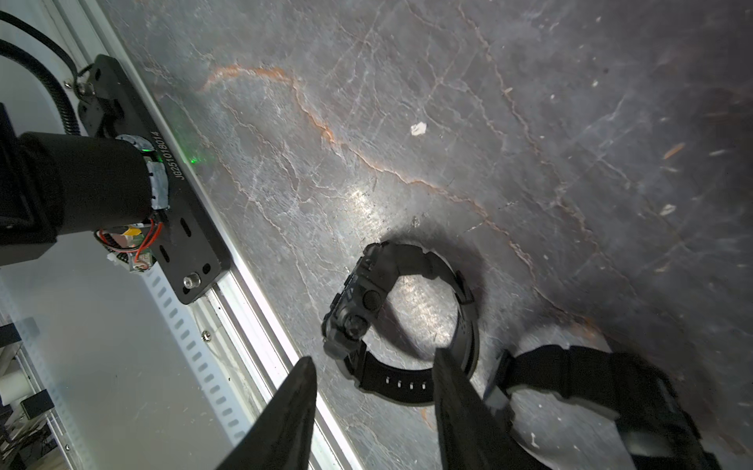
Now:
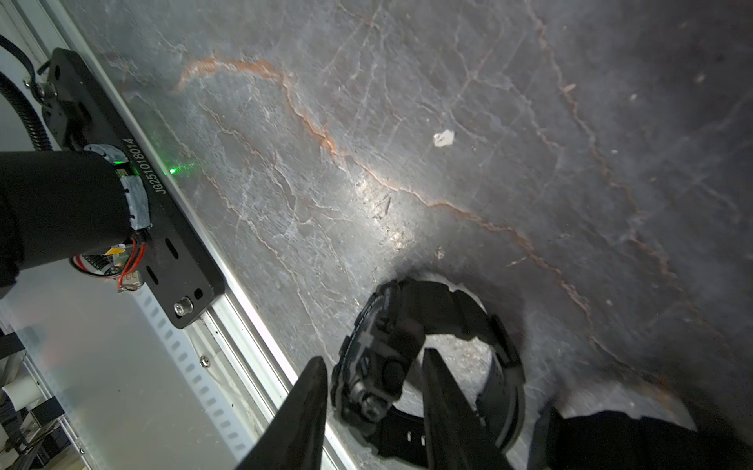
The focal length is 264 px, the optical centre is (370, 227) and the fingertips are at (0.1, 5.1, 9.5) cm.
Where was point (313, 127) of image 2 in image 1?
[316, 120]
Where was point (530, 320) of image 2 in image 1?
[486, 276]
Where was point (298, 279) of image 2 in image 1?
[297, 252]
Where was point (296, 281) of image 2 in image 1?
[295, 253]
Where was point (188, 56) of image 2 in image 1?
[215, 64]
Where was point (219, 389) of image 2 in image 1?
[218, 364]
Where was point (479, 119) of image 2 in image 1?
[444, 113]
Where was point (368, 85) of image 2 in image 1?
[361, 87]
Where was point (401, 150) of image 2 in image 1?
[385, 138]
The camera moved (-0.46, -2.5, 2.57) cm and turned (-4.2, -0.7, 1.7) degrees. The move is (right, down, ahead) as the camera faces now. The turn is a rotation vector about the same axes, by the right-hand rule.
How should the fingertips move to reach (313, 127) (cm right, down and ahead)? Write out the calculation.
In image 1: (316, 120)
Lens distortion: small, but non-square pixels can throw off triangulation
Depth by eye ≈ 13.0 cm
Right of the camera ≈ -2.8 cm
Down from the camera ≈ -4.6 cm
From the fingertips = (right, down, depth) - fingertips = (-2.8, -4.6, 13.0) - (0.1, 5.1, 9.5) = (-2.9, -9.7, 3.5) cm
Between the fingers? no
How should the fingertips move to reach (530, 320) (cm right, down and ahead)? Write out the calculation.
In image 1: (486, 276)
Lens distortion: small
With the camera's turn undone = (486, 276) rotated by (4.2, 0.7, -1.7) degrees = (490, 253)
Parallax in y = 253 - 320 = -67 px
Pixels from centre = 253 - 227 = 26 px
Depth = (focal length × move down - pixels from centre × move ahead) / parallax = (264 × (-2.5) - 26 × 2.57) / (-67) = (-660 - 66.82) / (-67) = -726.82 / (-67) = 10.8 cm
Right of the camera ≈ 6.5 cm
Down from the camera ≈ 3.6 cm
From the fingertips = (right, down, depth) - fingertips = (6.5, 3.6, 10.8) - (0.1, 5.1, 9.5) = (6.4, -1.5, 1.3) cm
Between the fingers? no
